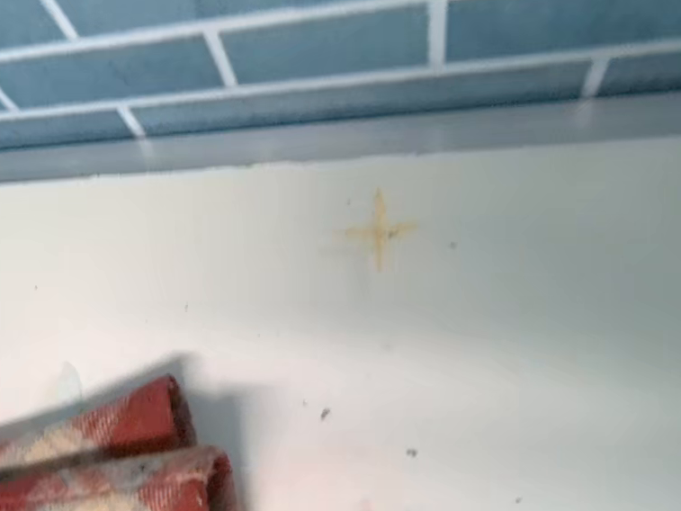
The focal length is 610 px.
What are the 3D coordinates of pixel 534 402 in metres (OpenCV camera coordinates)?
(0.066, 0.050, 0.232)

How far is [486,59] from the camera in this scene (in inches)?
10.64

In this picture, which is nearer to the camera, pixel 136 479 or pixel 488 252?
pixel 136 479

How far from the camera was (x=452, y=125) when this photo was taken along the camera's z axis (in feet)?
0.949

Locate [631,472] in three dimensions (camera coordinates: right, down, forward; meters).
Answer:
(0.093, 0.068, 0.220)

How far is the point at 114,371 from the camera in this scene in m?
0.255

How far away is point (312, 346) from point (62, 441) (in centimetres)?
11.0

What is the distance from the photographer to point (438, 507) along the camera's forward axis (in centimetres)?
22.0

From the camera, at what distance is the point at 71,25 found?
254mm

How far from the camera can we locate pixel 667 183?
26.2 cm

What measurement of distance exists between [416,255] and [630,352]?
3.15 inches

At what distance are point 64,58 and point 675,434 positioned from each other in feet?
0.916

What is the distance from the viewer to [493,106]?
0.294m

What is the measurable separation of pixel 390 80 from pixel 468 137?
4.1cm

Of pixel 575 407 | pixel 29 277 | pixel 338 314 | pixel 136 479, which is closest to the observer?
pixel 136 479

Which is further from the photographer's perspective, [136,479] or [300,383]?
[300,383]

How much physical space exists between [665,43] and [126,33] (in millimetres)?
210

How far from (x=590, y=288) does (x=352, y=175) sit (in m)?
0.102

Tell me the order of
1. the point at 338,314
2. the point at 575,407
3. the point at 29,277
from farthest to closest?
the point at 29,277
the point at 338,314
the point at 575,407

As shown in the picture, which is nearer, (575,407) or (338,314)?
(575,407)

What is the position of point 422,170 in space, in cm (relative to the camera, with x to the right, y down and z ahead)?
(3.2, -3.2, 27.6)

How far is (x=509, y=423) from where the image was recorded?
230mm

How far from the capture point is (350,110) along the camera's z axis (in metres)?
0.301
